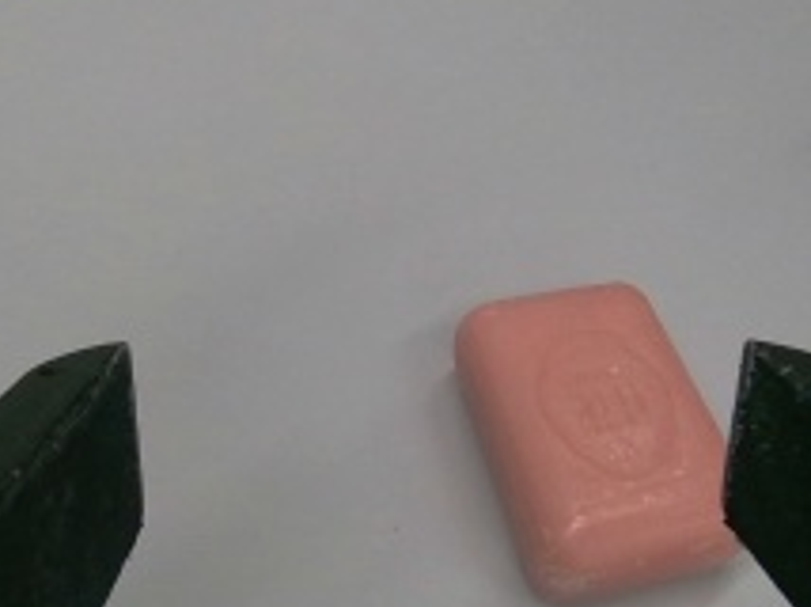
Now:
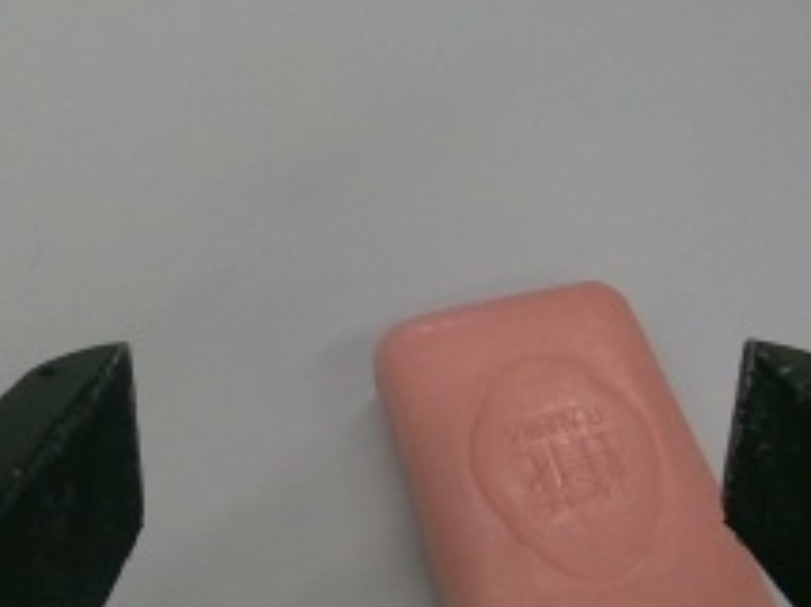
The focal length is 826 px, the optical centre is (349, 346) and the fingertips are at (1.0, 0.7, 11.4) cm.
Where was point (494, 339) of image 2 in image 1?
[550, 317]
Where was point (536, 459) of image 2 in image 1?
[584, 399]
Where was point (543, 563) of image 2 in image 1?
[593, 466]
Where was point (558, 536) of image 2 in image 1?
[603, 449]
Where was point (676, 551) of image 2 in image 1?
[688, 462]
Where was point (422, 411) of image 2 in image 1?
[498, 365]
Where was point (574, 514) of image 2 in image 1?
[613, 435]
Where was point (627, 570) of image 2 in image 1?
[653, 474]
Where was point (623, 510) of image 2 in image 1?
[649, 433]
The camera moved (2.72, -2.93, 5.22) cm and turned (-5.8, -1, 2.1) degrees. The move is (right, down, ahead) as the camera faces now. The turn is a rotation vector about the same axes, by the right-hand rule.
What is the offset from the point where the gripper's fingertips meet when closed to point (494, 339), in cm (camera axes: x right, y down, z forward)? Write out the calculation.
Same point in image 1: (550, 317)
Lens distortion: small
Without the rotation = (550, 317) rotated by (5.8, 1, -2.1) degrees = (565, 225)
Parallax in y = 225 − 339 = -114 px
Pixels from centre = 225 − 346 = -121 px
Depth = (focal length × move down − pixels from centre × move ahead) ÷ parallax = (826 × (-2.93) − (-121) × 5.22) ÷ (-114) = (-2420.18 − (-631.62)) ÷ (-114) = -1788.56 ÷ (-114) = 15.7 cm
Right of the camera = (x − centre x) × depth ÷ focal length = (494 − 349) × 15.7 ÷ 826 = 2.8 cm
Down from the camera = (y − centre y) × depth ÷ focal length = (339 − 346) × 15.7 ÷ 826 = -0.1 cm
Offset = (right, down, depth) − fingertips = (2.8, -0.1, 15.7) − (1.0, 0.7, 11.4) = (1.8, -0.8, 4.3) cm
Between the fingers? no
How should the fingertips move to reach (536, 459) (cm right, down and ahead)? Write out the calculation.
Same point in image 1: (584, 399)
Lens distortion: small
Without the rotation = (584, 399) rotated by (5.8, 1, -2.1) degrees = (600, 306)
Parallax in y = 306 − 459 = -153 px
Pixels from centre = 306 − 346 = -40 px
Depth = (focal length × move down − pixels from centre × move ahead) ÷ parallax = (826 × (-2.93) − (-40) × 5.22) ÷ (-153) = (-2420.18 − (-208.8)) ÷ (-153) = -2211.38 ÷ (-153) = 14.5 cm
Right of the camera = (x − centre x) × depth ÷ focal length = (536 − 349) × 14.5 ÷ 826 = 3.3 cm
Down from the camera = (y − centre y) × depth ÷ focal length = (459 − 346) × 14.5 ÷ 826 = 2.0 cm
Offset = (right, down, depth) − fingertips = (3.3, 2.0, 14.5) − (1.0, 0.7, 11.4) = (2.3, 1.3, 3.1) cm
Between the fingers? no
